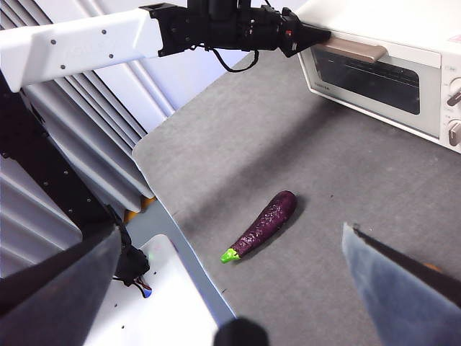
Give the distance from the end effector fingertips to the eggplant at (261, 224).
~42.9cm

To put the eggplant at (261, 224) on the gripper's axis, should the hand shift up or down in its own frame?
down

